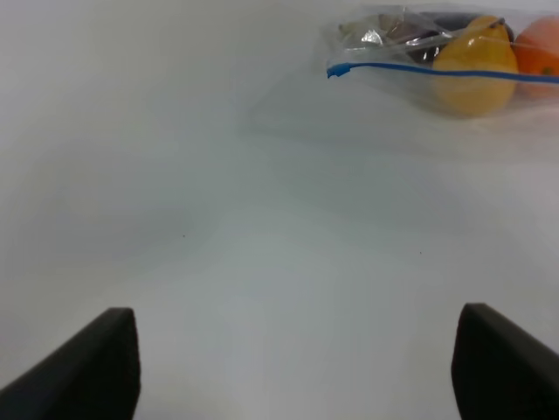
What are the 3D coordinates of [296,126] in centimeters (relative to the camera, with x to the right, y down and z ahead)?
(1.7, -7.5, 49.7)

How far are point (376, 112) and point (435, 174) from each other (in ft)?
0.290

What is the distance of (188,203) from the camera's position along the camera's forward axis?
0.437 m

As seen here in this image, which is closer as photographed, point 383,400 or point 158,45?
point 383,400

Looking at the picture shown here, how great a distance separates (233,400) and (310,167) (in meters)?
0.209

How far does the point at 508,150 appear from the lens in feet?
1.615

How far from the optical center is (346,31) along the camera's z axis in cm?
56.5

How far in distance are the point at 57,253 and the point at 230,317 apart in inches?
5.56

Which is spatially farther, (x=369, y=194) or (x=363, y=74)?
(x=363, y=74)

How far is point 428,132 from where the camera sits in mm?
501

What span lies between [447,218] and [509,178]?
79 mm

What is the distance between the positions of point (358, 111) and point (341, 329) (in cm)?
22.8

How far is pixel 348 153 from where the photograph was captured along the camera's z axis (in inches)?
18.89

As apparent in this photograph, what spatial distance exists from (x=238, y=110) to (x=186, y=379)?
25.8 cm

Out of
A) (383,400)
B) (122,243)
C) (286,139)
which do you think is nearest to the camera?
(383,400)

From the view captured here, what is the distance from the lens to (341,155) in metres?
0.478

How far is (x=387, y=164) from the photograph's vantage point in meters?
0.474

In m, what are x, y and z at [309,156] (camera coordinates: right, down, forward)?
(0.028, -0.046, 0.475)

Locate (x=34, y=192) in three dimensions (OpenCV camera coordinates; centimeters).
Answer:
(-19.8, -1.2, 43.6)

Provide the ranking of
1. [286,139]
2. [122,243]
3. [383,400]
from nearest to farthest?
[383,400] < [122,243] < [286,139]

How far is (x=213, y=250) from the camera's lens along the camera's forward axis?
0.410 meters

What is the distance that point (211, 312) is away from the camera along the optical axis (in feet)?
1.243
